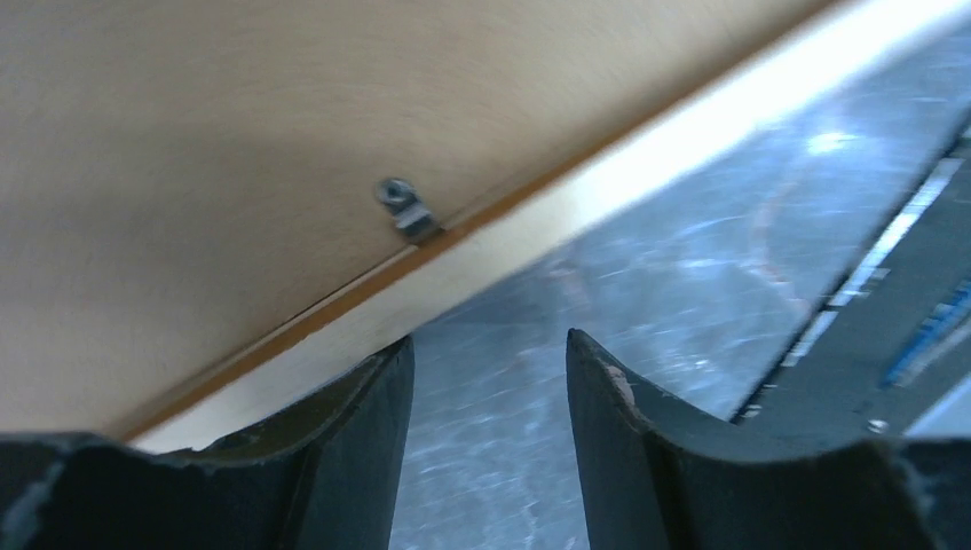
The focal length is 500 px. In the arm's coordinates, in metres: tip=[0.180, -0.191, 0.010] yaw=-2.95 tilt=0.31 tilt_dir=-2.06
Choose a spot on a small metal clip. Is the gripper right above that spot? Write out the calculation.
Small metal clip: at (416, 222)
Spot straight below the gripper: (484, 328)
Offset right in the picture ≈ -0.016 m
Offset up in the picture ≈ 0.042 m
Picture right, in the arm's axes = (cos(yaw), sin(yaw)) = (cos(-2.95), sin(-2.95)) = (-0.982, -0.190)
Picture up, in the arm's axes = (-sin(yaw), cos(yaw)) = (0.190, -0.982)
Move = offset right × picture right + offset up × picture up = -0.016 × (-0.982, -0.190) + 0.042 × (0.190, -0.982) = (0.024, -0.038) m
New position = tip + move = (0.180, -0.191) + (0.024, -0.038) = (0.204, -0.229) m
Length of the move = √(0.024² + (-0.038)²) = 0.045 m
Lined up (within 0.02 m)? 0.045 ≥ 0.02, so no
